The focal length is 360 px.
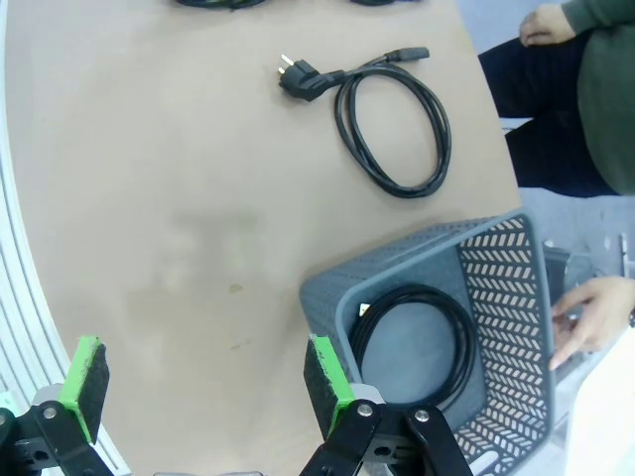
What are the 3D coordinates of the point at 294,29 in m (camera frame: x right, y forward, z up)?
(-0.026, 0.351, 0.240)

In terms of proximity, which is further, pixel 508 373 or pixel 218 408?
pixel 508 373

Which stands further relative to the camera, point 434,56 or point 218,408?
point 434,56

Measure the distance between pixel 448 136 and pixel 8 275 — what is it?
512 millimetres

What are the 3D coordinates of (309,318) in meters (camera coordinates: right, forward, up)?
(-0.008, 0.345, -0.072)

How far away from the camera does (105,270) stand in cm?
30.1

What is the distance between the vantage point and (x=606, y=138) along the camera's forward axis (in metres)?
0.468

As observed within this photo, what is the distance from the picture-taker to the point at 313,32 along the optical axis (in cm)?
35.7

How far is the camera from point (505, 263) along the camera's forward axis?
35.7 cm

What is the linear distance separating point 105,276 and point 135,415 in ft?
0.482

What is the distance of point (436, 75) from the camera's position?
408 millimetres

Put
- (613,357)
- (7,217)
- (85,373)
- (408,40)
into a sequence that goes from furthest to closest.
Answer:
(613,357)
(408,40)
(7,217)
(85,373)

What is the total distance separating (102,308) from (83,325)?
0.028 meters

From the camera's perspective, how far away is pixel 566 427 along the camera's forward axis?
691 mm

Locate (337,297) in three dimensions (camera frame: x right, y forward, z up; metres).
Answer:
(0.014, 0.249, -0.037)

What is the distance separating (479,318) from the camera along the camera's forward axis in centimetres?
42.2

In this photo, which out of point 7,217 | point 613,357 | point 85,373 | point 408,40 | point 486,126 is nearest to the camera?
point 85,373

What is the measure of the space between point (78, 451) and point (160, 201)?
28.4 centimetres

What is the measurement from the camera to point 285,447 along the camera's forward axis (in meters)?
0.360

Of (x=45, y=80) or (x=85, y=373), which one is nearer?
(x=85, y=373)

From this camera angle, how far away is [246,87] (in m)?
0.338

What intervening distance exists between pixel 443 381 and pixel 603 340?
8.77 inches

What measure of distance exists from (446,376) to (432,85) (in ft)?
1.222
